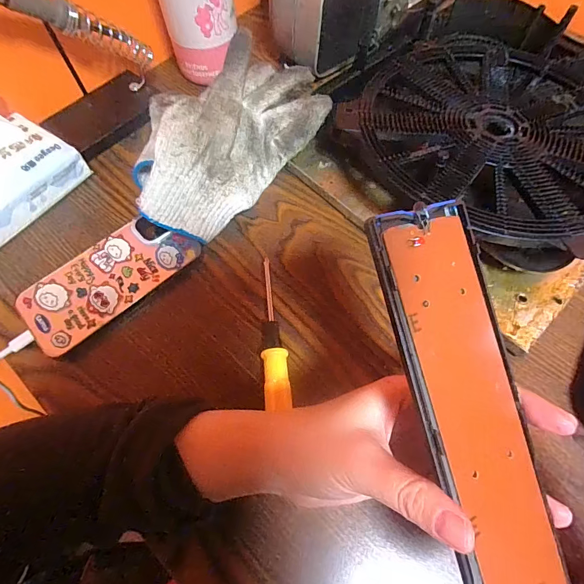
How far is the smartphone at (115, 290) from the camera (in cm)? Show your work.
Edges: (36, 344), (189, 237)
True size parallel to the image plane: about 15.4 cm
Size in the image = sqrt((189 - 36)^2 + (344 - 237)^2) = 187 px
Focal length: about 360 px
Distance from the camera = focal length * true size / size in the image = 360 * 15.4 / 187 = 29.6 cm
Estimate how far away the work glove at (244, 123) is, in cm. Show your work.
Edges: (299, 65), (156, 226)
True size parallel to the image plane: about 19.0 cm
Size in the image = sqrt((299 - 156)^2 + (226 - 65)^2) = 215 px
Distance from the camera = focal length * true size / size in the image = 360 * 19.0 / 215 = 31.8 cm
